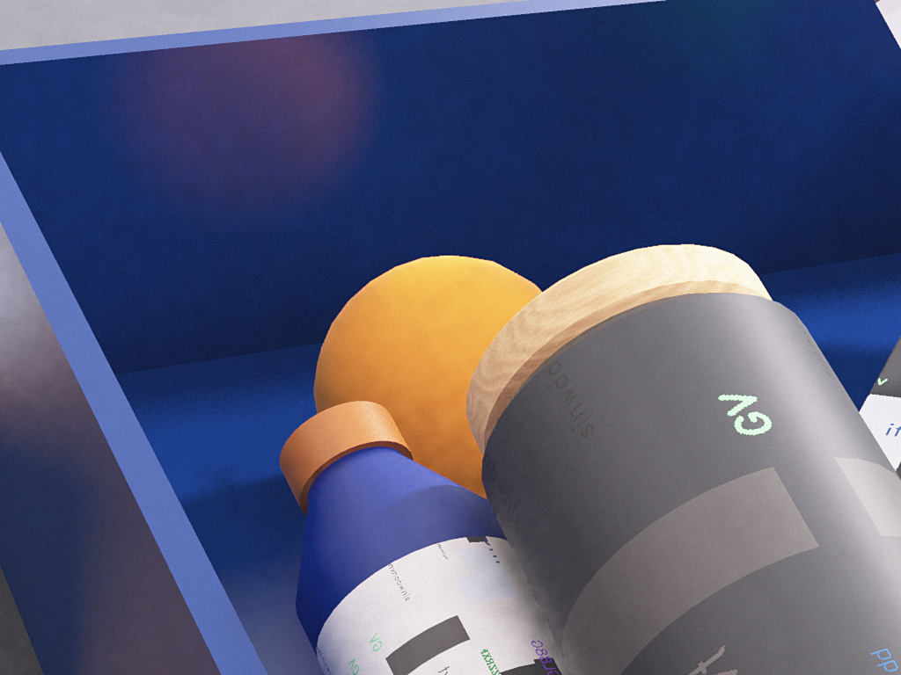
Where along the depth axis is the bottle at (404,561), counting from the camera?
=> 491 mm
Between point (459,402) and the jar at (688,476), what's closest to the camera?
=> the jar at (688,476)
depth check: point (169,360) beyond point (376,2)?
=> no
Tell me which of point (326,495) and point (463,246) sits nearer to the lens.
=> point (326,495)
